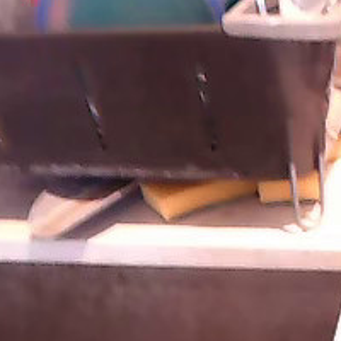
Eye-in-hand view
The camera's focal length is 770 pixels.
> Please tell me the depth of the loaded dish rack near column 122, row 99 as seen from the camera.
567 millimetres
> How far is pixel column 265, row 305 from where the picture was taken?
569 millimetres
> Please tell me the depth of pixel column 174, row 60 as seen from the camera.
534 millimetres
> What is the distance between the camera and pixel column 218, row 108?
542 millimetres
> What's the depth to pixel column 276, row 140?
542 millimetres
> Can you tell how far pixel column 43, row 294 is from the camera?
626 millimetres
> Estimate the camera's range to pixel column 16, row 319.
643 millimetres
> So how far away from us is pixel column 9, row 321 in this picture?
645 millimetres
